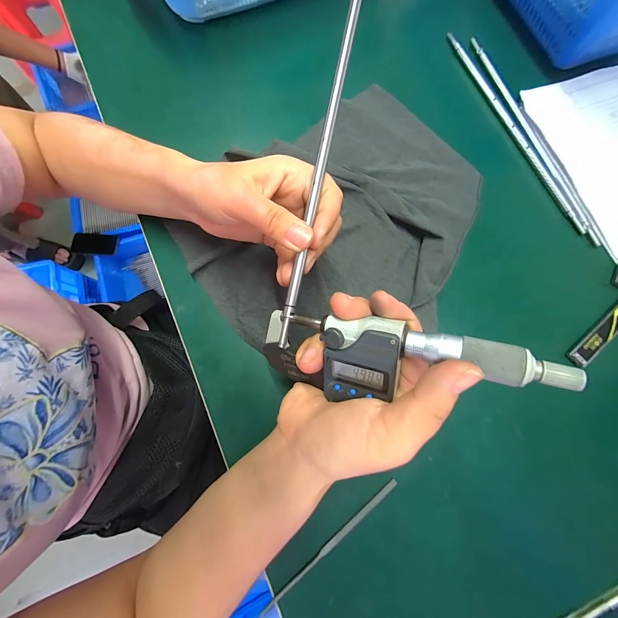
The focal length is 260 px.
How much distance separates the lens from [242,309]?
241 millimetres

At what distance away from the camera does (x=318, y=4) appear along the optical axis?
0.343m

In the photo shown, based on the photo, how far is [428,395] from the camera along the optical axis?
0.116 metres

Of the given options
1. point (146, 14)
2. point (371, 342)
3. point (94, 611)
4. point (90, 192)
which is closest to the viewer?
point (371, 342)

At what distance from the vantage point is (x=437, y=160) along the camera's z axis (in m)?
0.280

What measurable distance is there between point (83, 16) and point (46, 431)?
441mm

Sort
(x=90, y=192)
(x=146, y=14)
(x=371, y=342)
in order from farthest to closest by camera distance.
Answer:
(x=146, y=14) > (x=90, y=192) > (x=371, y=342)

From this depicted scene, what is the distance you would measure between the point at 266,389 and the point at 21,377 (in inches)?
6.65

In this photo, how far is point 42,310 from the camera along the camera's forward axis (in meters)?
0.204

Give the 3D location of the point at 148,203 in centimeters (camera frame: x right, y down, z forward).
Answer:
(-13.7, -9.0, 22.4)

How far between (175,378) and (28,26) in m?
1.623

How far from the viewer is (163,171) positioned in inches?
7.29

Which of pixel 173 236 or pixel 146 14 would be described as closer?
pixel 173 236

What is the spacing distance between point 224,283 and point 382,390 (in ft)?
0.589

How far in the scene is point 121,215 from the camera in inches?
37.37

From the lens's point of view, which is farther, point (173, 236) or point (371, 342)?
point (173, 236)

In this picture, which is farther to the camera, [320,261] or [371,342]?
[320,261]

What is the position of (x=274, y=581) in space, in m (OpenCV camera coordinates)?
(-0.028, 0.215, 0.207)

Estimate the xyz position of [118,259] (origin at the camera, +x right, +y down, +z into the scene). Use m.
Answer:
(-0.689, -0.177, 0.945)

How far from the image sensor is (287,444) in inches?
6.08

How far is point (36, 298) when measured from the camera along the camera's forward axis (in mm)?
201

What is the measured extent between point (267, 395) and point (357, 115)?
1.025 ft

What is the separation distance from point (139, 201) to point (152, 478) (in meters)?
0.307
